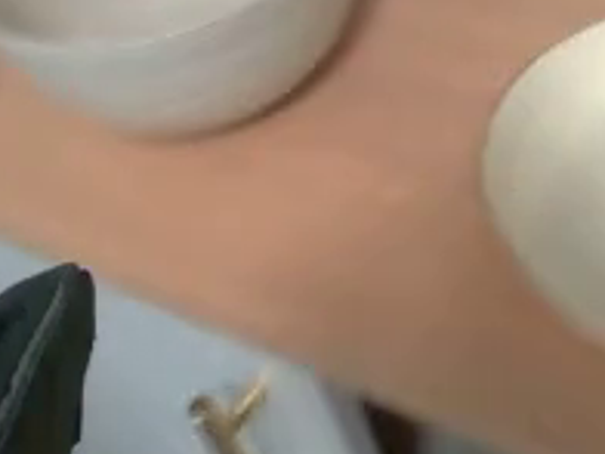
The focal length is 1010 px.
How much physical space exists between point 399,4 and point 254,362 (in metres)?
0.15

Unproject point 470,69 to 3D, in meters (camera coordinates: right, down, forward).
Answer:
(0.064, -0.058, 0.375)

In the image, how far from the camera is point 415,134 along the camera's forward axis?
356mm

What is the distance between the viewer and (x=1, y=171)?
38.5cm

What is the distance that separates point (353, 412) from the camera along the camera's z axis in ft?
1.31

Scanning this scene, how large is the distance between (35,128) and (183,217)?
86mm

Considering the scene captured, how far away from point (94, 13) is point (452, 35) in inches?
5.57

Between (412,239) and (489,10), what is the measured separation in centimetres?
12.2

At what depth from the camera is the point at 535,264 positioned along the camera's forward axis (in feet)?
0.98

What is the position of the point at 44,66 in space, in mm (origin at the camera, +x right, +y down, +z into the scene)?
(-78, -49, 325)

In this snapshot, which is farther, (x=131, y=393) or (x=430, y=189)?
(x=131, y=393)

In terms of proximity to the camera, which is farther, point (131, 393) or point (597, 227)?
point (131, 393)

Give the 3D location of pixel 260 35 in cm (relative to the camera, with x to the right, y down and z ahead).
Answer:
(-1.1, -5.9, 32.4)

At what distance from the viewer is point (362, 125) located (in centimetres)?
36.4

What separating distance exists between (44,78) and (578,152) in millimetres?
174

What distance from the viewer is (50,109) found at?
40.6 cm

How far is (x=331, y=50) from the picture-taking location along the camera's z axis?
39.7 cm

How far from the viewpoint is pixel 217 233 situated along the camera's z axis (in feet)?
1.12

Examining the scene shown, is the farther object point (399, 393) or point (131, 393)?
point (131, 393)

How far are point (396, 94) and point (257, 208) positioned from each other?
7.1cm

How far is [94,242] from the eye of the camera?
350 millimetres
